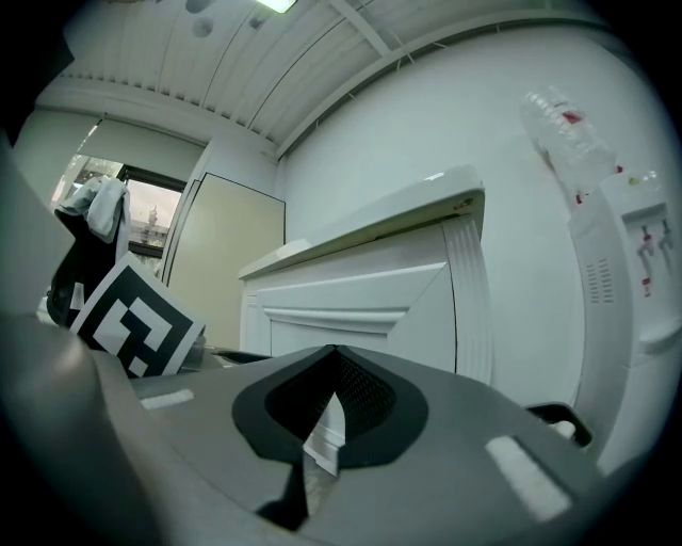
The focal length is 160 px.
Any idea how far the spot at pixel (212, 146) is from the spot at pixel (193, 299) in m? About 1.955 m
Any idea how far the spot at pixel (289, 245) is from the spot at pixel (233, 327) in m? About 1.003 m
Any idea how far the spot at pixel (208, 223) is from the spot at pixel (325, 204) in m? About 0.988 m
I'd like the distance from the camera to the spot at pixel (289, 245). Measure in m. About 0.447 m
